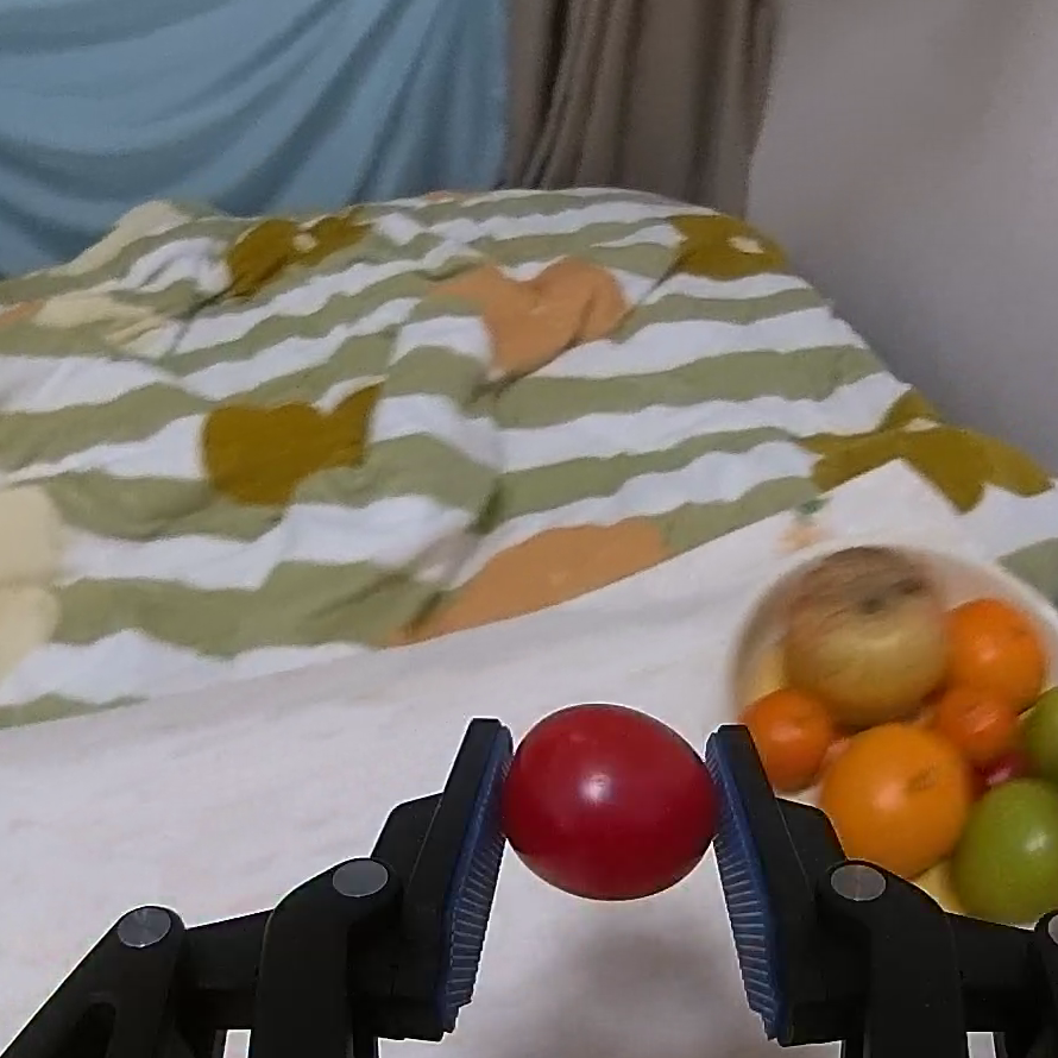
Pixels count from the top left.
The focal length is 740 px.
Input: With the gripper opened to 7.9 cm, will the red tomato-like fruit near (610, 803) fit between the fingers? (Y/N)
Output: Y
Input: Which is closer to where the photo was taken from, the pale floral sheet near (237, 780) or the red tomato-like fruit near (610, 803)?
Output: the red tomato-like fruit
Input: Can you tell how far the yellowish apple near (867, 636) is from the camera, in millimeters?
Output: 259 mm
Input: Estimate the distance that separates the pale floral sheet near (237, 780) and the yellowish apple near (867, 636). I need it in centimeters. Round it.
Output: 25 cm
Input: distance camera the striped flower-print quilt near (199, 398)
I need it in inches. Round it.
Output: 24 in
